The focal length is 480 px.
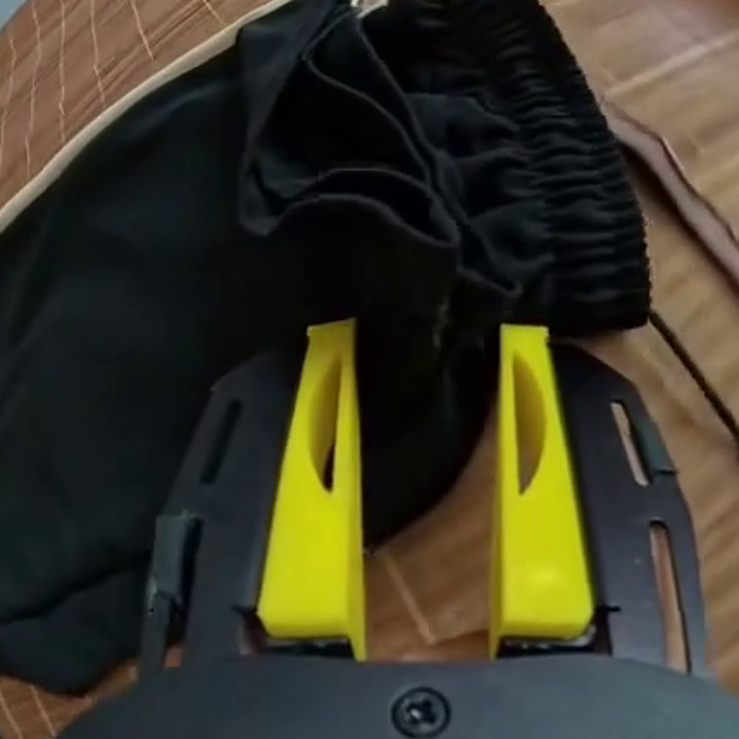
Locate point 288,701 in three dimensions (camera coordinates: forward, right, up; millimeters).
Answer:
(48, -10, -38)

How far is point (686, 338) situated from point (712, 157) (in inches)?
3.59

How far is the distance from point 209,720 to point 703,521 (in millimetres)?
177

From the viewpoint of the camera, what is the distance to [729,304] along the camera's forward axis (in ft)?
0.520

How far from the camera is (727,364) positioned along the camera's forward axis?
0.508 ft

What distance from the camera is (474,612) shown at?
0.562ft

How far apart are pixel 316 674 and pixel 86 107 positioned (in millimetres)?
523

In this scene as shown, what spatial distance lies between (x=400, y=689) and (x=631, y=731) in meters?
0.027

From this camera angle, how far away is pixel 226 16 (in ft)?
1.108

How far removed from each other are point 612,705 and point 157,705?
54 millimetres

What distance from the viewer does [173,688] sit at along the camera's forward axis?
0.050 metres

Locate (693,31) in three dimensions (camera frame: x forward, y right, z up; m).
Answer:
(0.186, 0.173, 0.188)

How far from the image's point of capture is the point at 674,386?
0.162 metres

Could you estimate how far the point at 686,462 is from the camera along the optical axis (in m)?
0.155

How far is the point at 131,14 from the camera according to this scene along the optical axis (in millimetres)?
422

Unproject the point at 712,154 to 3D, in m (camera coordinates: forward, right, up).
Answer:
(0.171, 0.155, 0.100)

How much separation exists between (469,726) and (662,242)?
19.7 cm

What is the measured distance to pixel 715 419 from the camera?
0.154 metres
